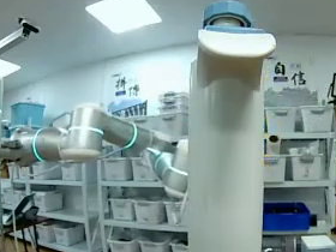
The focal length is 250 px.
What's the camera depth reading for the surface at (95, 208)? Roughly is fine. Spell it out.

ten feet

Would you say the surface at (93, 13) is behind the surface at (294, 222), depth-wise, from the camera's view? Write 1 for yes and 0 for no.

1

Depth reading at the surface at (50, 42)? Roughly is fine. Spell it out.

ten feet

Can you tell me which is farther away, the surface at (270, 134) or the surface at (117, 174)?

the surface at (117, 174)

